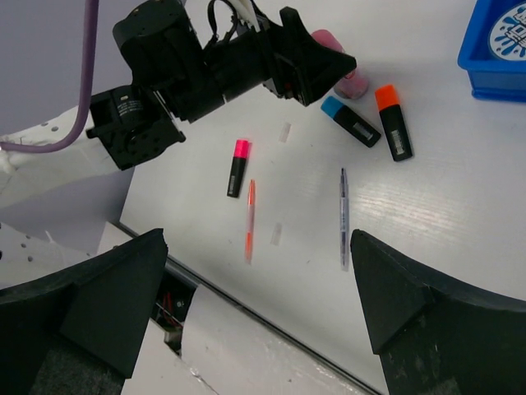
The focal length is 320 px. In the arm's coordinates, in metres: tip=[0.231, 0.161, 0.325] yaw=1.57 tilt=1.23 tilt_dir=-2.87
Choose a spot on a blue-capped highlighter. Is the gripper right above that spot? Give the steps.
Blue-capped highlighter: pixel (333, 107)
Going straight down, the gripper lands at: (424, 264)
Offset right in the picture ≈ -0.095 m
Offset up in the picture ≈ 0.230 m
Picture right, in the arm's axes = (cos(yaw), sin(yaw)) = (cos(1.57), sin(1.57)) = (0.001, 1.000)
Picture up, in the arm's axes = (-sin(yaw), cos(yaw)) = (-1.000, 0.001)
Move = offset right × picture right + offset up × picture up = -0.095 × (0.001, 1.000) + 0.230 × (-1.000, 0.001) = (-0.230, -0.095) m
Goal = tip + move = (0.231, 0.161) + (-0.230, -0.095) = (0.001, 0.066) m
Distance to move = √((-0.230)² + (-0.095)²) = 0.249 m
Lined up (within 0.02 m)? 0.249 ≥ 0.02, so no
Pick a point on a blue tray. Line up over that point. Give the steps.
Blue tray: pixel (497, 78)
Going straight down, the gripper lands at: (424, 264)
Offset right in the picture ≈ 0.104 m
Offset up in the picture ≈ 0.180 m
Picture right, in the arm's axes = (cos(yaw), sin(yaw)) = (cos(1.57), sin(1.57)) = (0.001, 1.000)
Picture up, in the arm's axes = (-sin(yaw), cos(yaw)) = (-1.000, 0.001)
Move = offset right × picture right + offset up × picture up = 0.104 × (0.001, 1.000) + 0.180 × (-1.000, 0.001) = (-0.180, 0.104) m
Goal = tip + move = (0.231, 0.161) + (-0.180, 0.104) = (0.051, 0.265) m
Distance to move = √((-0.180)² + 0.104²) = 0.208 m
Lined up before moving (within 0.02 m)? 0.208 ≥ 0.02, so no
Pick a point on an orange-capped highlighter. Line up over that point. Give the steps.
Orange-capped highlighter: pixel (388, 102)
Going straight down, the gripper lands at: (424, 264)
Offset right in the picture ≈ -0.015 m
Offset up in the picture ≈ 0.210 m
Picture right, in the arm's axes = (cos(yaw), sin(yaw)) = (cos(1.57), sin(1.57)) = (0.001, 1.000)
Picture up, in the arm's axes = (-sin(yaw), cos(yaw)) = (-1.000, 0.001)
Move = offset right × picture right + offset up × picture up = -0.015 × (0.001, 1.000) + 0.210 × (-1.000, 0.001) = (-0.210, -0.015) m
Goal = tip + move = (0.231, 0.161) + (-0.210, -0.015) = (0.021, 0.146) m
Distance to move = √((-0.210)² + (-0.015)²) = 0.211 m
Lined up before moving (within 0.02 m)? 0.211 ≥ 0.02, so no
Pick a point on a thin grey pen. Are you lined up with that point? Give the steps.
Thin grey pen: pixel (343, 188)
Going straight down, the gripper lands at: (424, 264)
Offset right in the picture ≈ -0.094 m
Offset up in the picture ≈ 0.108 m
Picture right, in the arm's axes = (cos(yaw), sin(yaw)) = (cos(1.57), sin(1.57)) = (0.001, 1.000)
Picture up, in the arm's axes = (-sin(yaw), cos(yaw)) = (-1.000, 0.001)
Move = offset right × picture right + offset up × picture up = -0.094 × (0.001, 1.000) + 0.108 × (-1.000, 0.001) = (-0.108, -0.094) m
Goal = tip + move = (0.231, 0.161) + (-0.108, -0.094) = (0.123, 0.067) m
Distance to move = √((-0.108)² + (-0.094)²) = 0.143 m
Lined up (within 0.02 m)? 0.143 ≥ 0.02, so no
